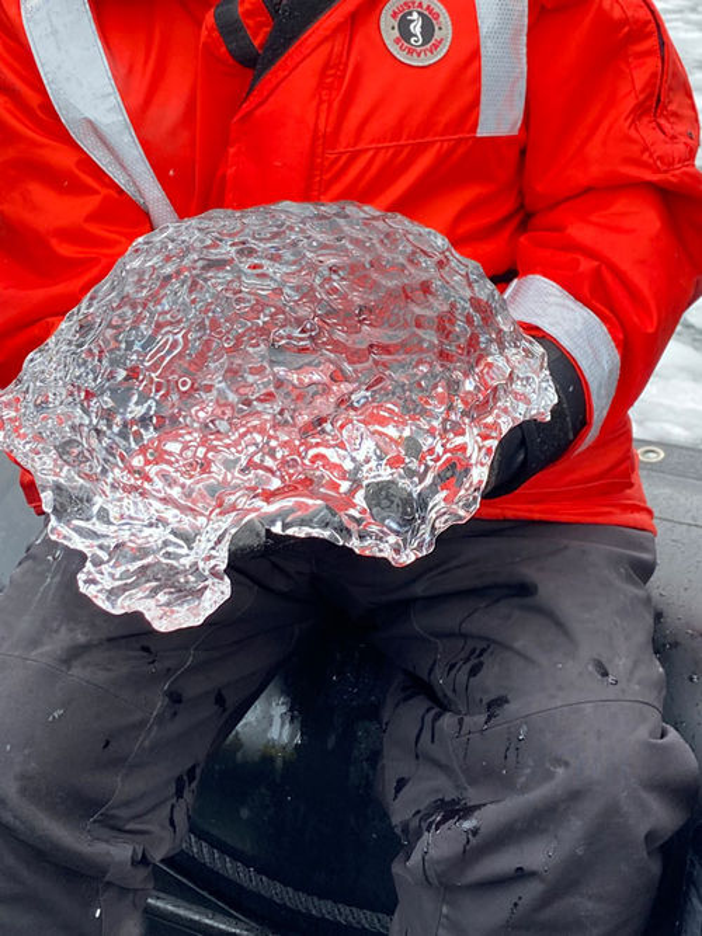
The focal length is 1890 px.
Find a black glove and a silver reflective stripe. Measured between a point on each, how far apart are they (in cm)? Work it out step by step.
Black glove: at (539, 434), depth ≈ 163.1 cm
Silver reflective stripe: at (570, 336), depth ≈ 167.9 cm
Difference in the image plane ≈ 9.4 cm
Depth difference = 167.9 - 163.1 = 4.8 cm
Distance = sqrt(difference in the image plane^2 + depth difference^2) = sqrt(9.4^2 + 4.8^2) = 10.6 cm
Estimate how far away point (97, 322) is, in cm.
158.1
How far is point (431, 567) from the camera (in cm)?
173.0
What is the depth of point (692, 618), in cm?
180.1
